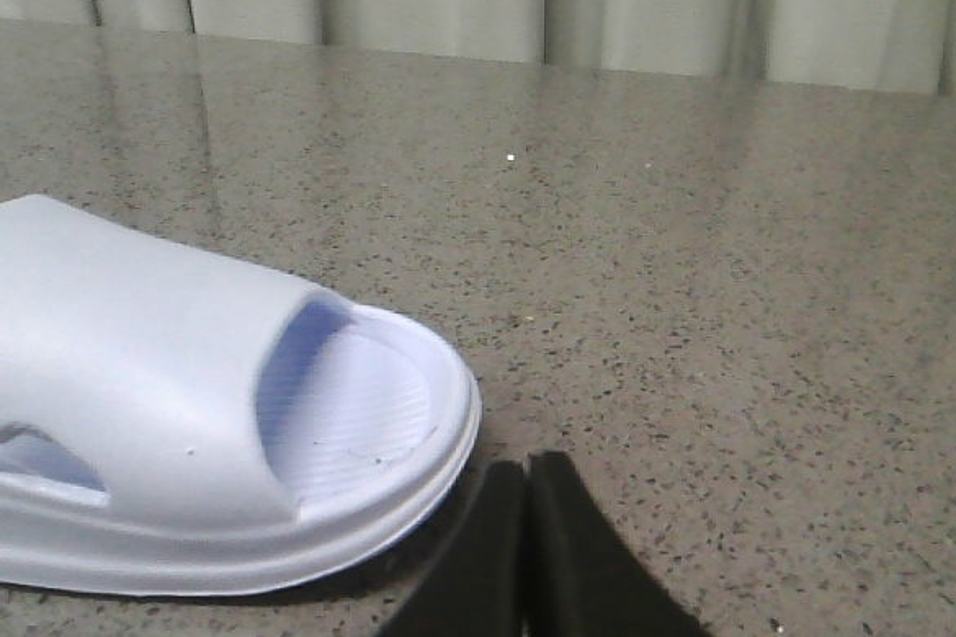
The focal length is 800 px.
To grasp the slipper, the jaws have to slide left.
